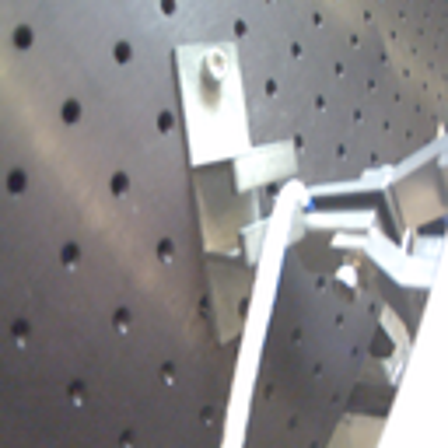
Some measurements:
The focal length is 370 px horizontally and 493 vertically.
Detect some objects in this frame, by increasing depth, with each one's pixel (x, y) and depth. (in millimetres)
1. metal bracket: [229, 173]; 115 mm
2. metal bolt: [215, 64]; 136 mm

